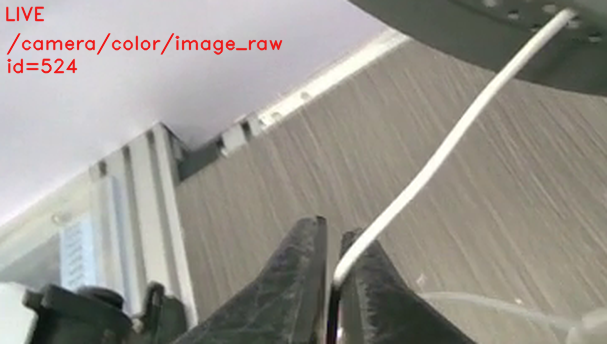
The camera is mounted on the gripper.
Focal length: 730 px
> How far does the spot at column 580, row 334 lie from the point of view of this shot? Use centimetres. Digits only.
40.9
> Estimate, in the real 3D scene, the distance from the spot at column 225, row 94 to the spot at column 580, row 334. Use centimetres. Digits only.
43.7
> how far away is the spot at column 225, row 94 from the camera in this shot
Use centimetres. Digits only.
73.4
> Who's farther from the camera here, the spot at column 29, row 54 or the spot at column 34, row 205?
spot at column 34, row 205
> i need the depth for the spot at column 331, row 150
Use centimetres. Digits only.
59.6
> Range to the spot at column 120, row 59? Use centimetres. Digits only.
68.1
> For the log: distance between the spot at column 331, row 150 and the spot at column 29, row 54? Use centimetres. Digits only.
28.6
